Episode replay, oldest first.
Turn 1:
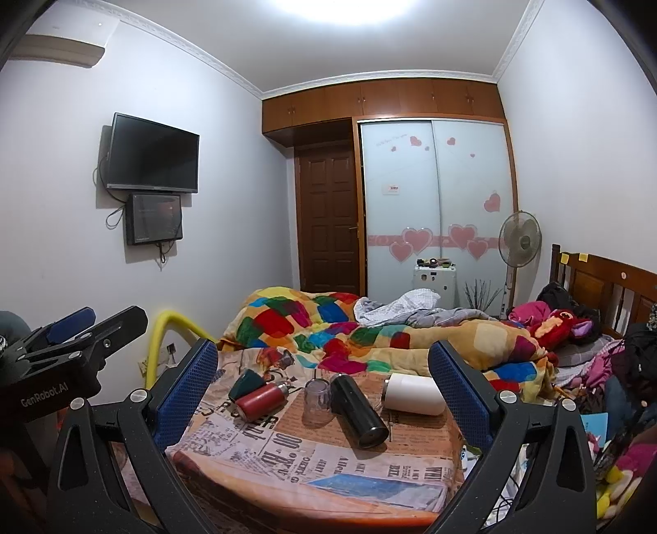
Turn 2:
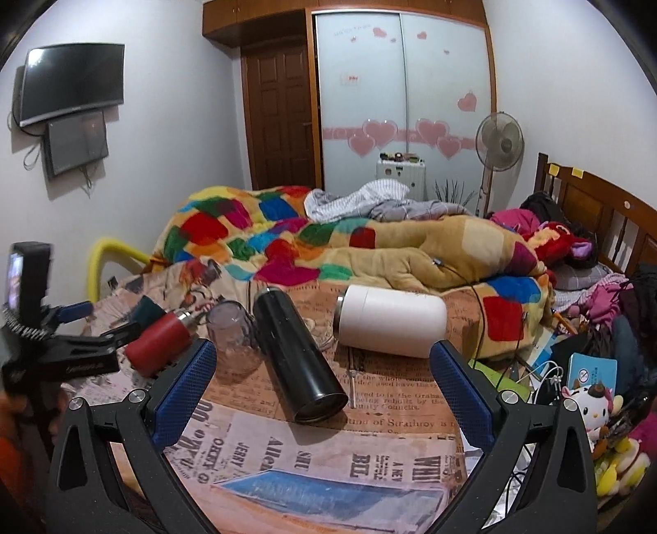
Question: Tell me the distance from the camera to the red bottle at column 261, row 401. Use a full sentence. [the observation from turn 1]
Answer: The red bottle at column 261, row 401 has a depth from the camera of 51.0 cm.

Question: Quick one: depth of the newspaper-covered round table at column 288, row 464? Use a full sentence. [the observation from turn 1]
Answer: Seen from the camera, the newspaper-covered round table at column 288, row 464 lies at a depth of 37.1 cm.

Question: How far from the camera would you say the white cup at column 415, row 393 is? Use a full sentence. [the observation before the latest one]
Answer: From where the picture was taken, the white cup at column 415, row 393 is about 45.6 cm away.

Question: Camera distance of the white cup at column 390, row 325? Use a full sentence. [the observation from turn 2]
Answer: Looking through the camera, the white cup at column 390, row 325 is about 29.1 cm away.

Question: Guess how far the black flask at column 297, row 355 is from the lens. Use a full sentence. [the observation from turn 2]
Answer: The distance between the lens and the black flask at column 297, row 355 is 27.2 cm.

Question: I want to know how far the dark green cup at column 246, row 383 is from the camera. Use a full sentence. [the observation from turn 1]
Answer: The dark green cup at column 246, row 383 sits 55.4 cm from the camera.

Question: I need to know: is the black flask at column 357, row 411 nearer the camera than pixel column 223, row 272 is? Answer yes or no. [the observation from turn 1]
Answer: yes

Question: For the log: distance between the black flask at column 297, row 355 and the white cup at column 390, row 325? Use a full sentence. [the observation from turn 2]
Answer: The distance from the black flask at column 297, row 355 to the white cup at column 390, row 325 is 11.5 cm.

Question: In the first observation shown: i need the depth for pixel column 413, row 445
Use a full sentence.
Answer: Relative to the camera, pixel column 413, row 445 sits at a depth of 38.7 cm.

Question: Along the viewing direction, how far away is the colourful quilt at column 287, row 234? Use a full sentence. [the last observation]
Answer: The camera sees the colourful quilt at column 287, row 234 at a depth of 84.2 cm.

